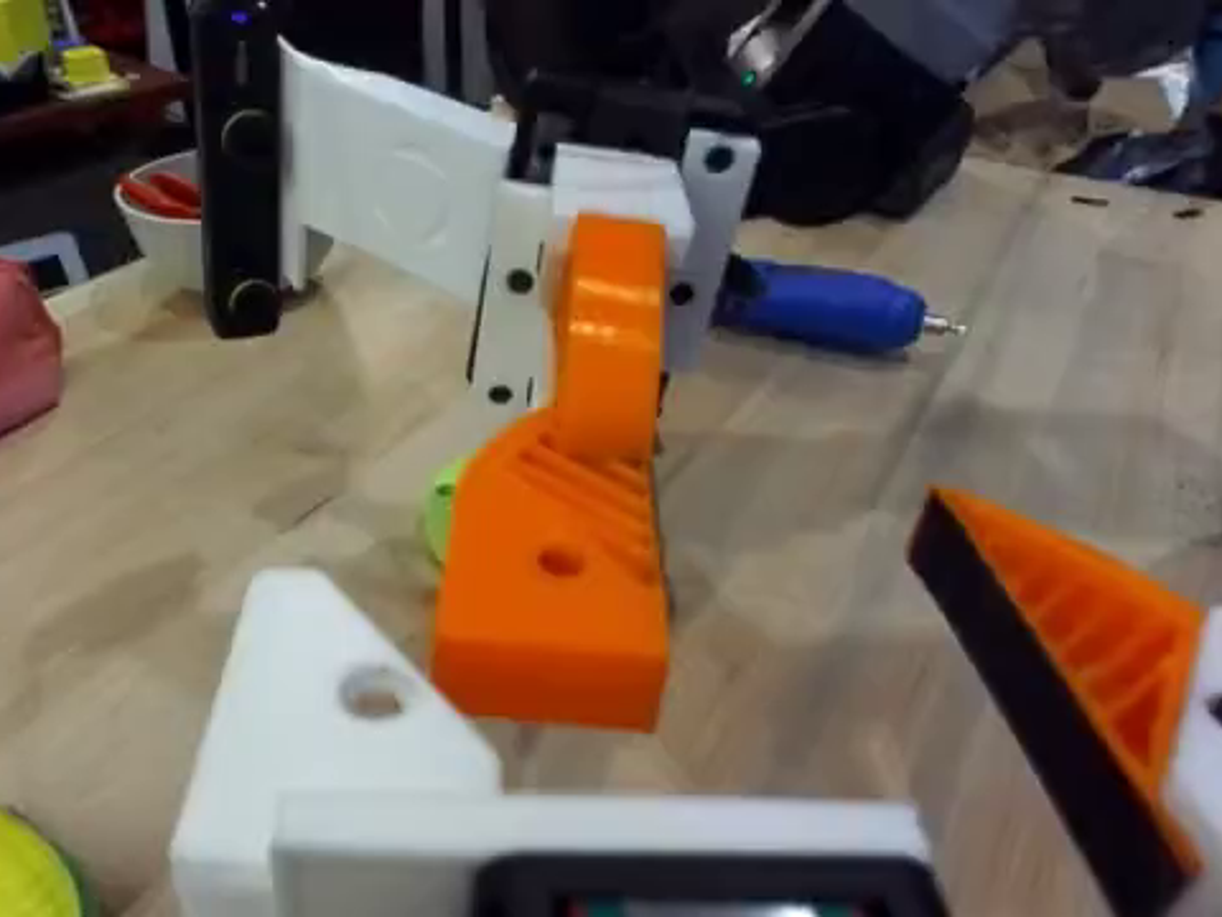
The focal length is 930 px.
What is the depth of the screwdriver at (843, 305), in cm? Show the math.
Real size ≈ 4.8 cm
Endpoints: (835, 350), (850, 270)
Size in the image = √((850 − 835)² + (350 − 270)²) = 81 px
Distance = focal length × real size / size in the image = 930 × 4.8 / 81 = 55.1 cm
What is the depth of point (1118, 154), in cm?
103.3
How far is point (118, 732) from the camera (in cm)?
35.2
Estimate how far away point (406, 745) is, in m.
0.149
